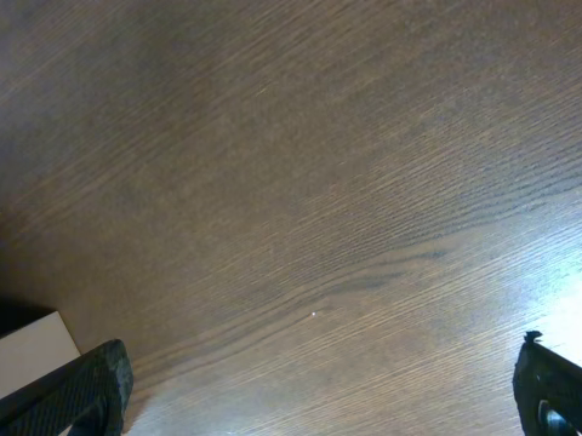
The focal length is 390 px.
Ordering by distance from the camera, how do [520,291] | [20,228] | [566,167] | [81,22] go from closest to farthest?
[566,167], [520,291], [81,22], [20,228]

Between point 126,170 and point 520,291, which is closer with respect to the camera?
point 520,291

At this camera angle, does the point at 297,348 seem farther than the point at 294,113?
Yes

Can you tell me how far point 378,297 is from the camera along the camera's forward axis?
11.78 inches

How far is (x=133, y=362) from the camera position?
1.184 ft

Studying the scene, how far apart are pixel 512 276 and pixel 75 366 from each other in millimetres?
281

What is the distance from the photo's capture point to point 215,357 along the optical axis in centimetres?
34.2

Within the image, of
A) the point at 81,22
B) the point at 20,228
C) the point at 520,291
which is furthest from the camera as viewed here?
the point at 20,228

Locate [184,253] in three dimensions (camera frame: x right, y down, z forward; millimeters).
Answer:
(-85, 29, 329)

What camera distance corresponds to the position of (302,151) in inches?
11.48

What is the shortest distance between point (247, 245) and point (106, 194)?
4.95 inches

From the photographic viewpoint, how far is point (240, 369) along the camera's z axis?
1.110 ft

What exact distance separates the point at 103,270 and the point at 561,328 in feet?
1.210

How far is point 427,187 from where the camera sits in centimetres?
27.6

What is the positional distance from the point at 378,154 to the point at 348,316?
128 mm

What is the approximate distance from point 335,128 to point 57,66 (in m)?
0.226

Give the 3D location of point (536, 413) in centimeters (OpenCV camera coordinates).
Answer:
(5.4, 4.3, 8.2)

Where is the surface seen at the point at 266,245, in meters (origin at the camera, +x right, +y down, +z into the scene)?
(-0.019, 0.021, 0.312)

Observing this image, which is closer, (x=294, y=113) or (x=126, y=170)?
(x=294, y=113)

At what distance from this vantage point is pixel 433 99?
0.866 ft

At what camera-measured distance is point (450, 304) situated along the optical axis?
28.8 cm

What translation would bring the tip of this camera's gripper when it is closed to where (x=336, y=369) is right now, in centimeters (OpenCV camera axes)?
(3.0, 9.0, 22.4)

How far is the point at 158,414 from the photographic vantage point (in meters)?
0.367

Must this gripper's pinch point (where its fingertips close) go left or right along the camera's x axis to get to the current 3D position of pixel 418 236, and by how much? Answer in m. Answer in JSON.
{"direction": "right", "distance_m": 0.087}

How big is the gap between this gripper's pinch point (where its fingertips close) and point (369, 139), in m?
0.211

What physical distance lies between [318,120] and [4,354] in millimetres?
301

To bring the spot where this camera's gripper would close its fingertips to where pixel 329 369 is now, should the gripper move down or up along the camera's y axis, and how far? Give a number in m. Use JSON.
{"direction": "down", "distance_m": 0.090}
